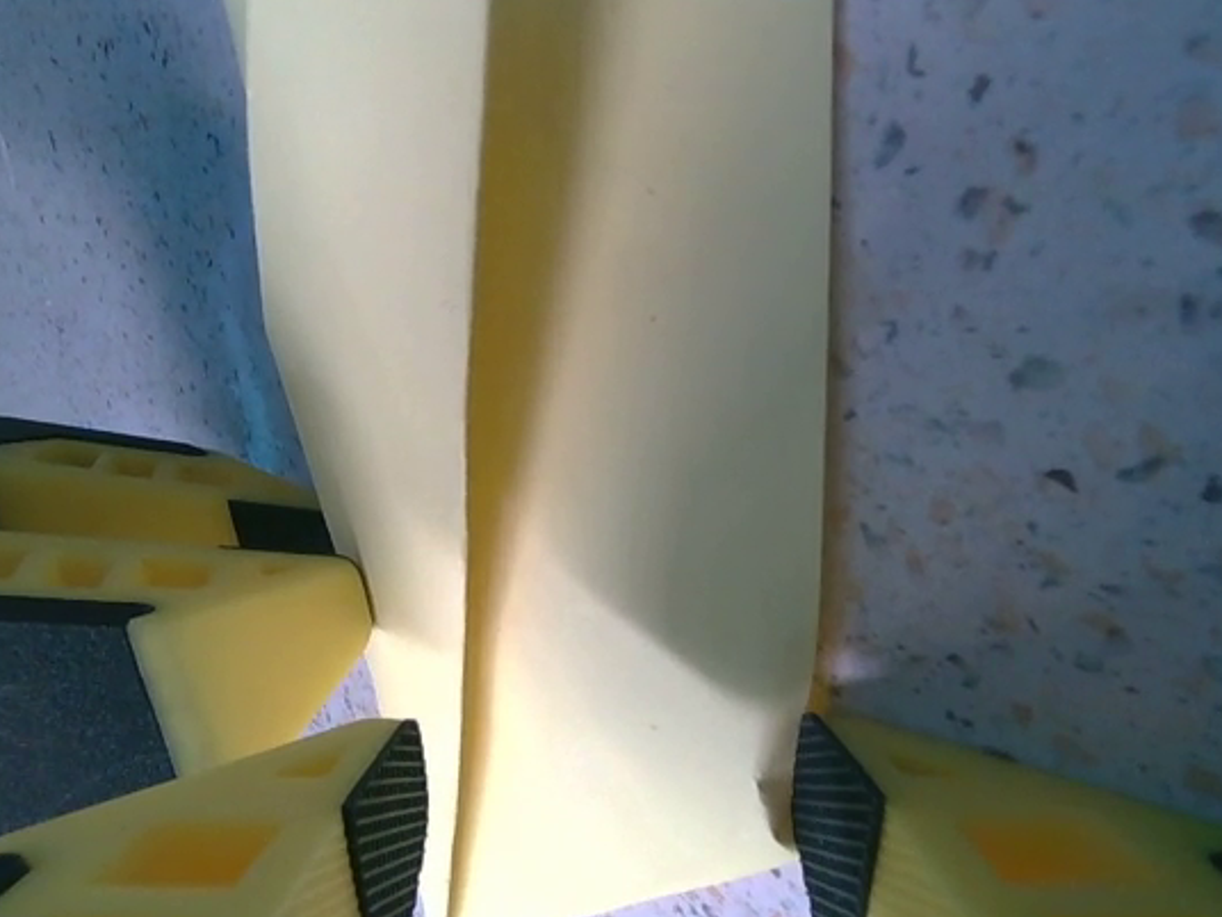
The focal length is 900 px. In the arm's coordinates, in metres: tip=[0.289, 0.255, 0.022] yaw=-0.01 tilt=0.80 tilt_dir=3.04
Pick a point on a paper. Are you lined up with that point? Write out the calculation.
Paper: pixel (618, 445)
Where the gripper would land, going straight down: (695, 702)
Offset right in the image ≈ -0.011 m
Offset up in the image ≈ 0.028 m
Image right, in the arm's axes = (cos(yaw), sin(yaw)) = (cos(-0.01), sin(-0.01)) = (1.000, -0.010)
Image up, in the arm's axes = (-sin(yaw), cos(yaw)) = (0.010, 1.000)
Move = offset right · image right + offset up · image up = -0.011 · (1.000, -0.010) + 0.028 · (0.010, 1.000) = (-0.011, 0.028) m
Goal = tip + move = (0.289, 0.255) + (-0.011, 0.028) = (0.278, 0.283) m
Distance to move = √((-0.011)² + 0.028²) = 0.030 m
Lined up (within 0.02 m)? 0.030 ≥ 0.02, so no
